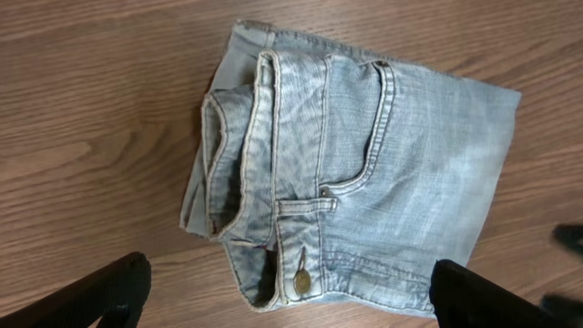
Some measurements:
jaw tips to the shorts at (x=364, y=164) forward along the tool axis (inches) = 6.3
the shorts at (x=364, y=164) lateral offset from the jaws (inches; use signs: + is right) = 2.5
